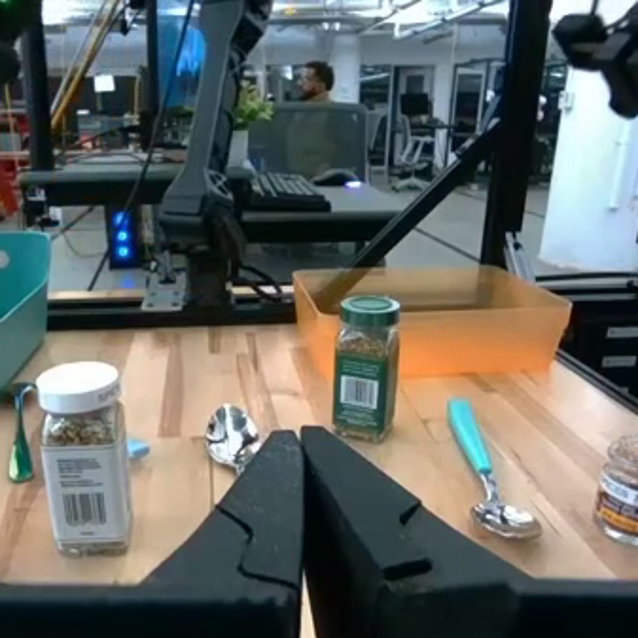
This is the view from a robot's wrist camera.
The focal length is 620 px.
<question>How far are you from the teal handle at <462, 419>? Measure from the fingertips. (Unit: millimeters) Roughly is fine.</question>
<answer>411</answer>
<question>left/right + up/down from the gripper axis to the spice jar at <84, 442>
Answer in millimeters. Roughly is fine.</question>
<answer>95 to the left; 107 down</answer>
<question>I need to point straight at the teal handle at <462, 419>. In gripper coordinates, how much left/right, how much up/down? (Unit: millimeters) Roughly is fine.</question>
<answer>166 to the right; 163 down</answer>
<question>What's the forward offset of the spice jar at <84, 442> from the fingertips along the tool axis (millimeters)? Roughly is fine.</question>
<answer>199</answer>
